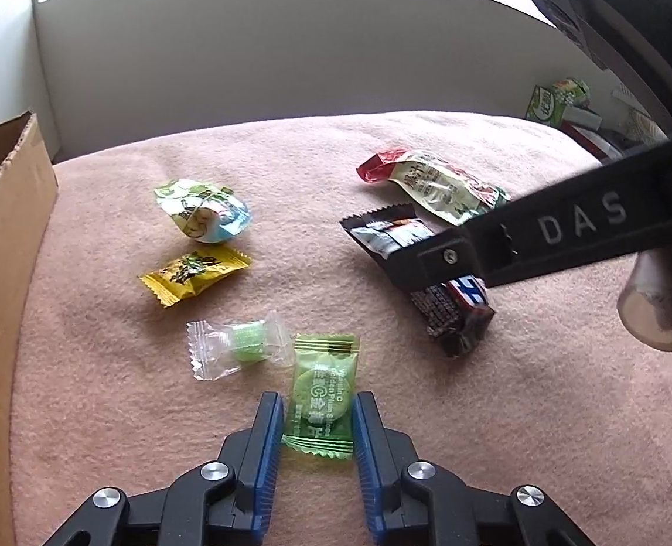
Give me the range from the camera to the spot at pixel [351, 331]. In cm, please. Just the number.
14.8
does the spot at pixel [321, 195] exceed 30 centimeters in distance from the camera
no
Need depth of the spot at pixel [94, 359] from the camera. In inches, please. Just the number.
4.9
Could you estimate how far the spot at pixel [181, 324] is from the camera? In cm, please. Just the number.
14.0
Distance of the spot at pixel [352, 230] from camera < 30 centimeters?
yes
